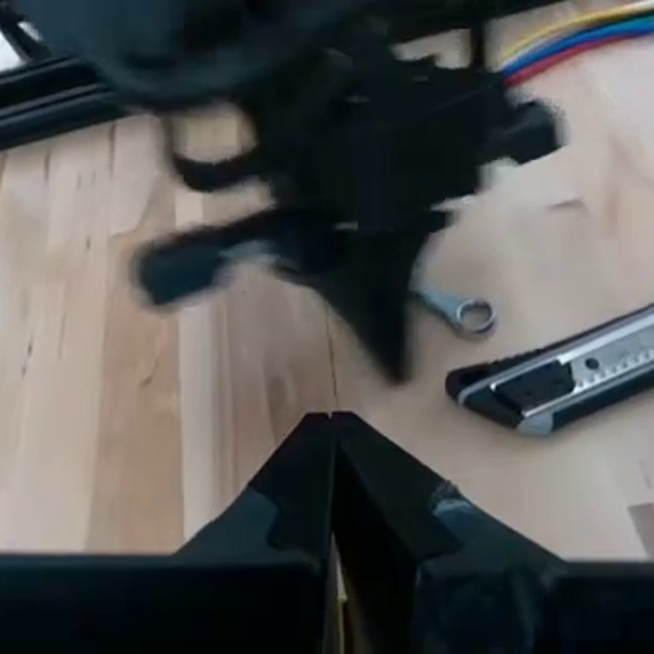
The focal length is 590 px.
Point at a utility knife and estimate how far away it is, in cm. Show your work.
Position in the image: (636, 351)
Edges: (620, 316), (646, 388)
Size in pixels = sqrt((646 - 620)^2 + (388 - 316)^2) = 77 px
Actual size: about 3.1 cm
Distance = focal length * actual size / size in pixels = 590 * 3.1 / 77 = 23.8 cm
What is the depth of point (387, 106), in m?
0.169
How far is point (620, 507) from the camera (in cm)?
22.3
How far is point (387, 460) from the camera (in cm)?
8.2
